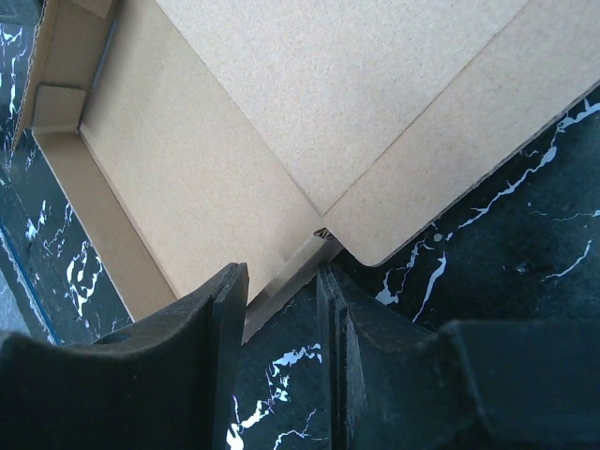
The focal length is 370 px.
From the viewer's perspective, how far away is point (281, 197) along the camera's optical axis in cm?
16.4

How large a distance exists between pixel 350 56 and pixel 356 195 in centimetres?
5.0

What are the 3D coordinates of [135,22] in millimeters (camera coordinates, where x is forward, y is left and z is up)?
(211, 95, 119)

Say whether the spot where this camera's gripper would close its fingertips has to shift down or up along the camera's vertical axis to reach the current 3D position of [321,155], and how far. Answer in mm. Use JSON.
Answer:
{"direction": "up", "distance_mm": 45}

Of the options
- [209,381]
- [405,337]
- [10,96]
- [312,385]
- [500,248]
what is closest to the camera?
[405,337]

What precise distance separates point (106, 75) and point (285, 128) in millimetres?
157

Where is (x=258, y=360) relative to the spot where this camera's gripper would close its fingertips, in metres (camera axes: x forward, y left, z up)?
(0.043, 0.014, -0.052)

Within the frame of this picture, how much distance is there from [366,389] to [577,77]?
0.09 m

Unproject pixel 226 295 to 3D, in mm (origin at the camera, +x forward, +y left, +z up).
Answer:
(111, 22, -20)

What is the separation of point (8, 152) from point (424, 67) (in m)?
0.41

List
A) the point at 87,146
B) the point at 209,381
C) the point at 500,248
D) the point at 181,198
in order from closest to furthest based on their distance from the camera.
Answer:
1. the point at 209,381
2. the point at 500,248
3. the point at 181,198
4. the point at 87,146

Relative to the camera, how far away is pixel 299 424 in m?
0.18

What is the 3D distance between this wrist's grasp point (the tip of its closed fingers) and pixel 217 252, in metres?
0.06

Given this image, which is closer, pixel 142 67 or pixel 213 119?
pixel 213 119

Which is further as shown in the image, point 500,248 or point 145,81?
point 145,81

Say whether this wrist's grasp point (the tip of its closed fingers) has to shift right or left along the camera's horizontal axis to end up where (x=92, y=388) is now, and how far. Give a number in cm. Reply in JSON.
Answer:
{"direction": "left", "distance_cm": 1.9}

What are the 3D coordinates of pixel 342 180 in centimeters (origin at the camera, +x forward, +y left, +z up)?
(13.5, -1.5, 1.8)

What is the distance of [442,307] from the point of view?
0.432 feet

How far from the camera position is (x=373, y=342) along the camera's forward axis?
2.61 inches

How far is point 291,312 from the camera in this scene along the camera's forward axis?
0.571ft

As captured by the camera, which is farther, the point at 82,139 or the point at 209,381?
the point at 82,139

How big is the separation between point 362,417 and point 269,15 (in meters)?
0.15

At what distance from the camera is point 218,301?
10.4cm

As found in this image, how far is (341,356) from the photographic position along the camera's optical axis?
109mm

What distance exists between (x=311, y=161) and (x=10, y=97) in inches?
13.75

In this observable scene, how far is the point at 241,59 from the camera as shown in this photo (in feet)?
0.54

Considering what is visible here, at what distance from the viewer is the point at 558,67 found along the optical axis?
9.5 cm
